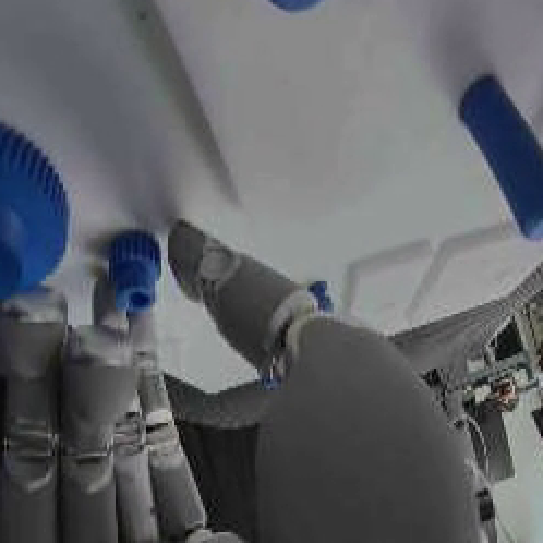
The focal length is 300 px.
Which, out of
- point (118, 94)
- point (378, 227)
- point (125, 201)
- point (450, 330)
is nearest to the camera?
point (118, 94)

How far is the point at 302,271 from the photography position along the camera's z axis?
16.8 centimetres

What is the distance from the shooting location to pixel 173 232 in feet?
0.356

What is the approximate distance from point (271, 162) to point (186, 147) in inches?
1.04

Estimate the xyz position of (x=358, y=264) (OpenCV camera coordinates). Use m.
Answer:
(0.051, -0.004, 0.173)

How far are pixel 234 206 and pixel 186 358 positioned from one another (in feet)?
0.477

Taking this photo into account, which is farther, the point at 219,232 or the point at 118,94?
the point at 219,232

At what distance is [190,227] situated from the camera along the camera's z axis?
0.105 m

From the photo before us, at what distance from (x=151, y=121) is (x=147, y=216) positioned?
0.035 metres

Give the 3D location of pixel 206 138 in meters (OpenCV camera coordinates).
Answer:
(-0.019, -0.034, 0.090)

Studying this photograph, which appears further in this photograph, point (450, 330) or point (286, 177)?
point (450, 330)

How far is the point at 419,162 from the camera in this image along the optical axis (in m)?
0.109

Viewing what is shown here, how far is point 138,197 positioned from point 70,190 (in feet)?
0.078

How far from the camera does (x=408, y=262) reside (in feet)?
0.562

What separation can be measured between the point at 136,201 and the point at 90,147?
0.025m

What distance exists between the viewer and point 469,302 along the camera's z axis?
11.19 inches

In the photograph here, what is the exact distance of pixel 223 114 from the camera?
74mm

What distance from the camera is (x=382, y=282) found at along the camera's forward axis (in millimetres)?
185

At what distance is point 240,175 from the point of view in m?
0.092

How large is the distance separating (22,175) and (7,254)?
2.0 cm

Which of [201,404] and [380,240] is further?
[201,404]

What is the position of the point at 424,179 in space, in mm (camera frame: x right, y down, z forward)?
(68, -35, 126)

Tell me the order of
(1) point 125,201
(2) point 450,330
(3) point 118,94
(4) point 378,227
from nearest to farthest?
1. (3) point 118,94
2. (1) point 125,201
3. (4) point 378,227
4. (2) point 450,330
